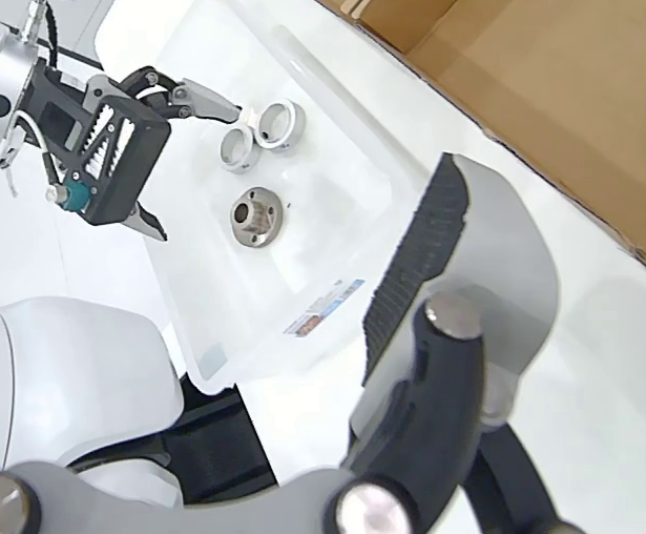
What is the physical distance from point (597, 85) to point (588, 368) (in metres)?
0.158

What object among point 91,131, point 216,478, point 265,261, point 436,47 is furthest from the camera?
point 216,478

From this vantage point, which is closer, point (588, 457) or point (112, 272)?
point (588, 457)

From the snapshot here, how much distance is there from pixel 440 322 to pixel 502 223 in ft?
0.071

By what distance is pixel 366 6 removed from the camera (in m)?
0.338

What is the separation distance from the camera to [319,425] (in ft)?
1.331

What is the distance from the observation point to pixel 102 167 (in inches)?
9.39

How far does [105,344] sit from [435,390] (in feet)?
1.627

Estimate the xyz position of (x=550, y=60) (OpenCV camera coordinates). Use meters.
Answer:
(0.140, -0.128, 0.334)

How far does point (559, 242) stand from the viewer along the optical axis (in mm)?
326

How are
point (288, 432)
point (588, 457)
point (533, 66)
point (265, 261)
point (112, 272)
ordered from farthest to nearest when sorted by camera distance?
point (112, 272) → point (265, 261) → point (288, 432) → point (533, 66) → point (588, 457)

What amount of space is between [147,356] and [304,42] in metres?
0.367

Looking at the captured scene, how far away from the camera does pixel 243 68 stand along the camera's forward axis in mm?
505

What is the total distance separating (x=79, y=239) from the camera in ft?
7.387

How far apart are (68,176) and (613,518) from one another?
0.327 m

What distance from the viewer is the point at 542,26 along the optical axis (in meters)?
0.338

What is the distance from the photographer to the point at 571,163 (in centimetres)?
32.2

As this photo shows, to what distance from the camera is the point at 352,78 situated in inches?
16.82

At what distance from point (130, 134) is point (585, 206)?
9.39 inches

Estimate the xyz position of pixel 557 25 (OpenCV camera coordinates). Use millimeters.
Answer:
(146, -150, 333)

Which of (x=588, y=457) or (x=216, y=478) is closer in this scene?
(x=588, y=457)

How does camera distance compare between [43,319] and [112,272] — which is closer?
[43,319]

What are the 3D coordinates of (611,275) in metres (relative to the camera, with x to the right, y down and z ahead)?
(0.149, 0.004, 0.309)
